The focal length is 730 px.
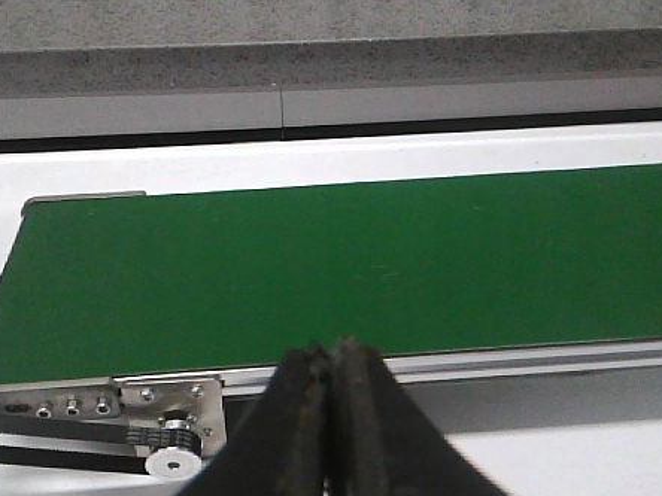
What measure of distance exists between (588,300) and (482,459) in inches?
4.17

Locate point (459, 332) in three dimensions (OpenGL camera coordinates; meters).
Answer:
(0.068, -0.045, -0.388)

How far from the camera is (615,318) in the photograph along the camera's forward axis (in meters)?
0.394

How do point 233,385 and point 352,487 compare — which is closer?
point 352,487

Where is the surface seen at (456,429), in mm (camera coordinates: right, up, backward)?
(73, -105, -428)

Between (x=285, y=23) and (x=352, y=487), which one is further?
(x=285, y=23)

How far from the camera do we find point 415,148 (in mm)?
638

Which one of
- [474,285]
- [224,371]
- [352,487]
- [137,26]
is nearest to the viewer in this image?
[352,487]

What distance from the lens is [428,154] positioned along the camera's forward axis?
630mm

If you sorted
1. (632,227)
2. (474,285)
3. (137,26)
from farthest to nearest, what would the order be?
(137,26)
(632,227)
(474,285)

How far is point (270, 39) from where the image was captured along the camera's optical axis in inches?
23.17

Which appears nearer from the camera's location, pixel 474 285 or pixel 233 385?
pixel 233 385

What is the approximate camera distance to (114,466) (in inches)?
14.77

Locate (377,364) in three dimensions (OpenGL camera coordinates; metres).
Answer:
(0.007, -0.017, -0.110)

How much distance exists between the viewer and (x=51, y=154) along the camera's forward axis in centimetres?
63.7

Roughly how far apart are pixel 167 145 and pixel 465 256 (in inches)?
12.93

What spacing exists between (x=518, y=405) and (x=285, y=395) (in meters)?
0.366

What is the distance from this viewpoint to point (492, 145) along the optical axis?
63.8cm

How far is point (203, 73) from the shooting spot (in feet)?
1.973

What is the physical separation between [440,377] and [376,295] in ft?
0.186

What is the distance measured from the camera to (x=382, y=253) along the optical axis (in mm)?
435

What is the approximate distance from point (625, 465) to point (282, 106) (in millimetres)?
390

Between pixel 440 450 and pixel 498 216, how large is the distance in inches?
15.29
